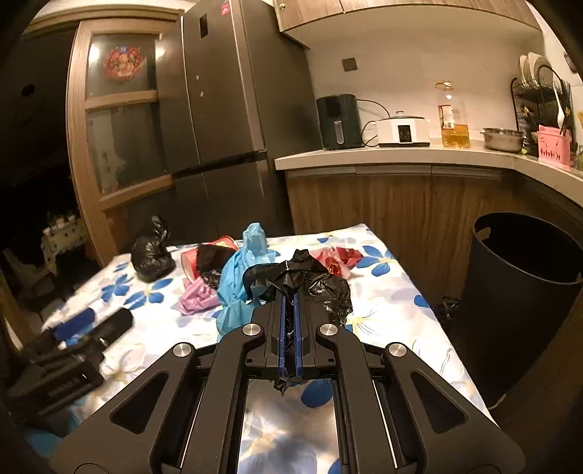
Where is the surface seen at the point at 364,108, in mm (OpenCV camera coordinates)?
(454, -735, 1124)

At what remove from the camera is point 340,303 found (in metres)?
0.124

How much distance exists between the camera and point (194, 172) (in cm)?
108.2

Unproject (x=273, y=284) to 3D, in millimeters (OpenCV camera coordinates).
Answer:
(-9, 30, 123)

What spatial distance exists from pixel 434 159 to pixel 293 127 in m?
0.711

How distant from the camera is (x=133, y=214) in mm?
1090

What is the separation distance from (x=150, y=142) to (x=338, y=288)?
151.8 centimetres

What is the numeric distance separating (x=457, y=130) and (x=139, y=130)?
5.853ft

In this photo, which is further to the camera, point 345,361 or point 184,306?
point 184,306

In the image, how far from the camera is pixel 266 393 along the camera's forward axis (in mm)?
163

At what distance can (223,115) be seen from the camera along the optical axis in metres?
0.832

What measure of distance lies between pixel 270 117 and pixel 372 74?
73.2 cm

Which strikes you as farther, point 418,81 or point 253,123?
point 418,81

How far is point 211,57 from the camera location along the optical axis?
2.392 feet

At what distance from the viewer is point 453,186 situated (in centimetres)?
61.7

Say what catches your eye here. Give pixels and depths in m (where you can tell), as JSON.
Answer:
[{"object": "grey fridge", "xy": [226, 109], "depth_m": 0.814}, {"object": "tall black trash bin", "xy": [521, 291]}, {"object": "crumpled black plastic bag", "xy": [309, 280], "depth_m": 0.128}, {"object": "blue plastic bag", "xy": [244, 266]}, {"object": "red wrapper", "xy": [337, 259], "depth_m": 0.289}, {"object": "flowered table", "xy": [382, 291], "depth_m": 0.284}]

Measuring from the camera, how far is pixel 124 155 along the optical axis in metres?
1.003

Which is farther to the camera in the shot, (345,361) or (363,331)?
(363,331)
